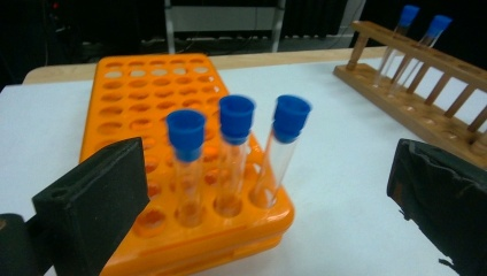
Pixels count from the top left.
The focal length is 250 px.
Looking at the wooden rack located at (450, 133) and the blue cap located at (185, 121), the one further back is the wooden rack.
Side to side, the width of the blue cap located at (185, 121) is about 14 millimetres.
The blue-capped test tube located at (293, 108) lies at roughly 117 millimetres from the camera.
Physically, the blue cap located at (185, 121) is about 22 millimetres in length.
